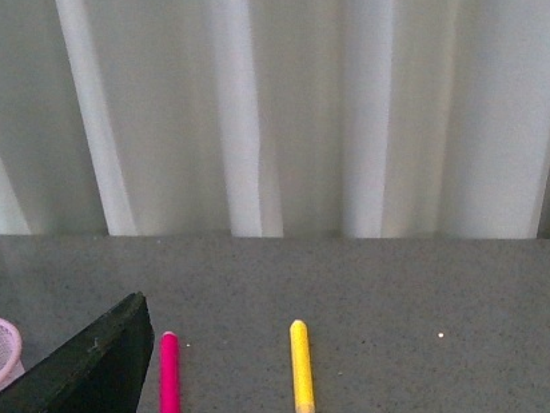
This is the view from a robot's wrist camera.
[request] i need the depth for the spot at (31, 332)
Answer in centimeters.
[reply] approximately 54.3 cm
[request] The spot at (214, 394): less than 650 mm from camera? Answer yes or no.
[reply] yes
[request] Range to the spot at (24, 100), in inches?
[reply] approximately 24.8 in
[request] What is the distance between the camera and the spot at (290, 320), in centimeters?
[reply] approximately 53.6 cm
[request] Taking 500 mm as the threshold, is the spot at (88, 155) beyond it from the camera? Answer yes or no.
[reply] yes
